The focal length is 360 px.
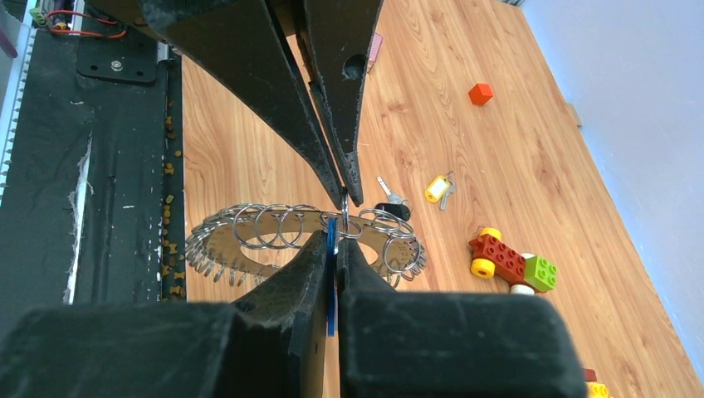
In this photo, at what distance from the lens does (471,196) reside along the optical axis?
1.634 ft

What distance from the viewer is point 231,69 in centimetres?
8.3

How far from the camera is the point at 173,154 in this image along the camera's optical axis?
1.197 feet

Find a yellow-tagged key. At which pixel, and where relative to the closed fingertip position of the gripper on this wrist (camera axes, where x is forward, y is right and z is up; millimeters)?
(435,189), offset (321, 121, 28)

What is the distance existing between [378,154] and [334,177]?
32.9 centimetres

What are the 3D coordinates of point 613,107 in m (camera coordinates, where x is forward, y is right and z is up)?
(0.647, 0.486, 0.164)

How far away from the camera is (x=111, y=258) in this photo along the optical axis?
303 mm

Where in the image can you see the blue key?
(331, 278)

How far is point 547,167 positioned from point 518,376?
65.5 centimetres

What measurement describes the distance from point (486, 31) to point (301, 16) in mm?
735

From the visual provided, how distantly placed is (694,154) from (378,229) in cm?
65.0

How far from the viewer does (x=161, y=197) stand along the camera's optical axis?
1.117 ft

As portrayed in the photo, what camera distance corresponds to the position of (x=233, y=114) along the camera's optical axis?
405mm

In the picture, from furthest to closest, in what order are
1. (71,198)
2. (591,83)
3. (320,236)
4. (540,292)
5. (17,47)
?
(591,83) → (540,292) → (17,47) → (71,198) → (320,236)

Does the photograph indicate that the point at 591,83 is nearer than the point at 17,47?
No

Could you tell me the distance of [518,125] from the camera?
2.009ft

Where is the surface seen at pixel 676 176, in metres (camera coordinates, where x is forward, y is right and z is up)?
(0.564, 0.524, 0.033)

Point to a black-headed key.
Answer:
[392,210]

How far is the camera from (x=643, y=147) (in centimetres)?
60.3

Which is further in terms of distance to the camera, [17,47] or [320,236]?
[17,47]
